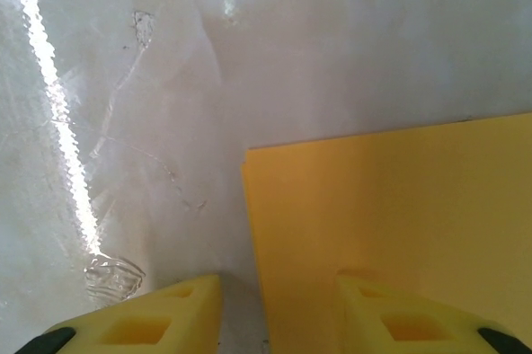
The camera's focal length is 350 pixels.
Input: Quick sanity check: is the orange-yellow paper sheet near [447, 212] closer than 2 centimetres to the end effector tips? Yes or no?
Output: No.
